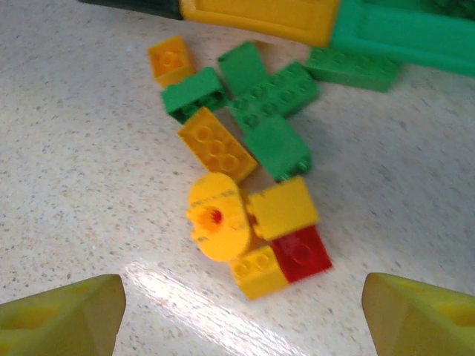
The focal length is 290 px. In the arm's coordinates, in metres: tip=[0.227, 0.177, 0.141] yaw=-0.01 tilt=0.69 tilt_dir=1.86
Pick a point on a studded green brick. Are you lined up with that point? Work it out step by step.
Studded green brick: at (291, 89)
Spot straight below the gripper: (279, 261)
Gap right in the picture: about 0.013 m
Gap up in the picture: about 0.123 m
Picture right, in the arm's axes = (cos(yaw), sin(yaw)) = (cos(-0.01), sin(-0.01)) = (1.000, -0.010)
Picture up, in the arm's axes = (-sin(yaw), cos(yaw)) = (0.010, 1.000)
Move = gap right * picture right + gap up * picture up = 0.013 * (1.000, -0.010) + 0.123 * (0.010, 1.000) = (0.014, 0.123) m
Target = tip + move = (0.227, 0.177) + (0.014, 0.123) = (0.241, 0.300) m
Length of the move = sqrt(0.014^2 + 0.123^2) = 0.124 m
Lined up (within 0.02 m)? 0.124 >= 0.02, so no
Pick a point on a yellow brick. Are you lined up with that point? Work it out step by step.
Yellow brick: at (260, 277)
Spot straight below the gripper: (279, 261)
Gap right in the picture: about -0.014 m
Gap up in the picture: about -0.011 m
Picture right, in the arm's axes = (cos(yaw), sin(yaw)) = (cos(-0.01), sin(-0.01)) = (1.000, -0.010)
Picture up, in the arm's axes = (-sin(yaw), cos(yaw)) = (0.010, 1.000)
Move = gap right * picture right + gap up * picture up = -0.014 * (1.000, -0.010) + (-0.011) * (0.010, 1.000) = (-0.014, -0.011) m
Target = tip + move = (0.227, 0.177) + (-0.014, -0.011) = (0.213, 0.166) m
Length of the move = sqrt((-0.014)^2 + (-0.011)^2) = 0.018 m
Lined up (within 0.02 m)? 0.018 < 0.02, so yes
